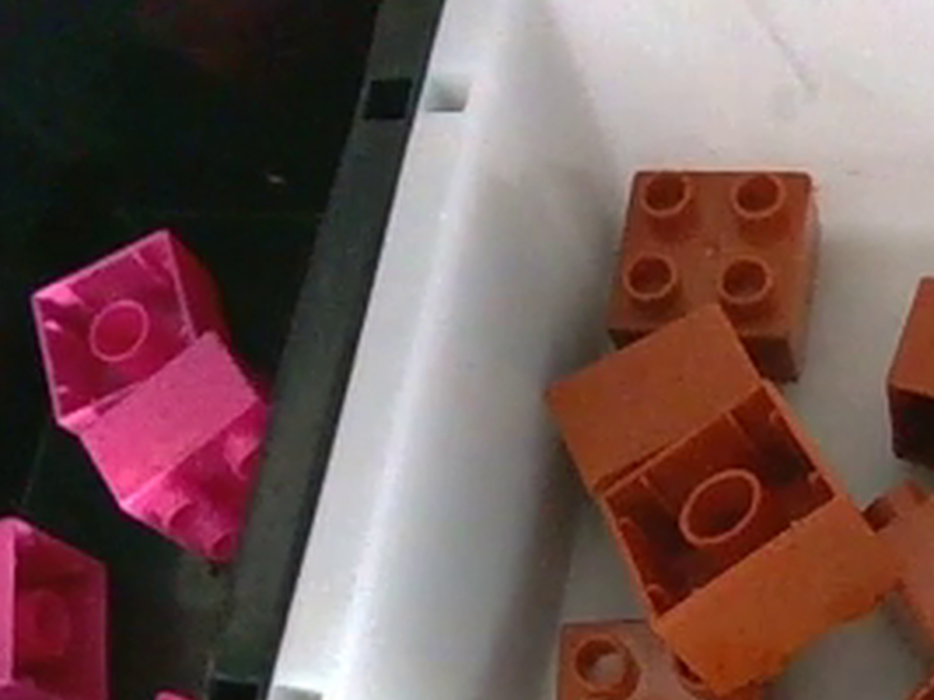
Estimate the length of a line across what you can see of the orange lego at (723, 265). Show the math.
Actual span ≈ 3.3 cm
Opposite edges: (620, 248), (813, 280)
Apparent span = √((813 − 620)² + (280 − 248)²) = 196 px
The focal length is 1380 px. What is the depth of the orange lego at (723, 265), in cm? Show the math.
Distance = focal length × actual span / apparent span = 1380 × 3.3 / 196 = 23.2 cm
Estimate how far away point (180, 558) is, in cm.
27.2
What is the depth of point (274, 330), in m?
0.283
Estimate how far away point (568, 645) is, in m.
0.221
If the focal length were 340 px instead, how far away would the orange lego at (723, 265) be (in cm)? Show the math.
Distance = focal length × actual span / apparent span = 340 × 3.3 / 196 = 5.7 cm
